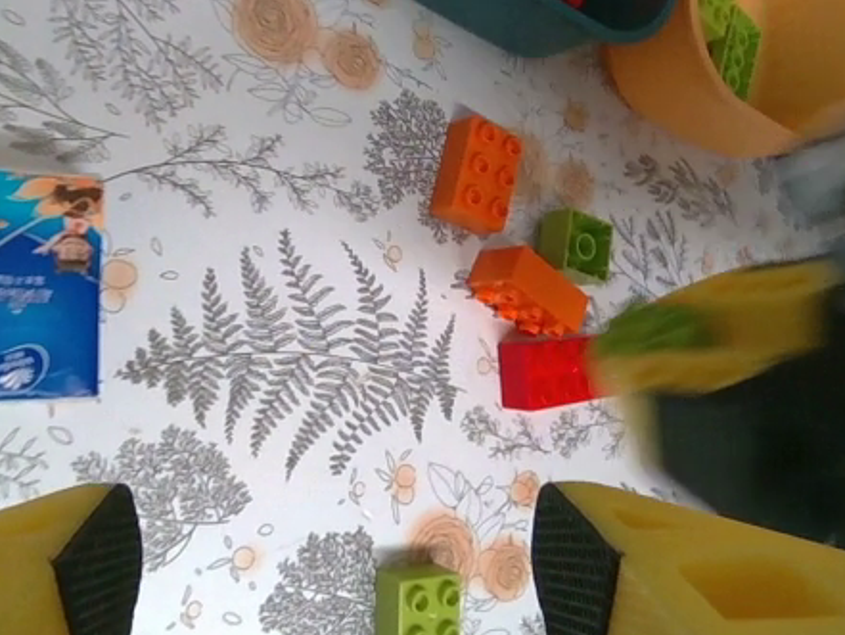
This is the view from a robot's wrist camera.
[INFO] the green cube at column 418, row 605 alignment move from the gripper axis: 3.7 centimeters to the right, 19.8 centimeters down
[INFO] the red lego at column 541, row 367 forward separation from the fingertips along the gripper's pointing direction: 22.4 centimeters
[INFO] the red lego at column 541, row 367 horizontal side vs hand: right
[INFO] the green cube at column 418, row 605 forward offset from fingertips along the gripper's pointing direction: 14.3 centimeters
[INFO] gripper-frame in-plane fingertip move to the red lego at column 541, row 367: 10.0 centimeters to the right, 13.6 centimeters down
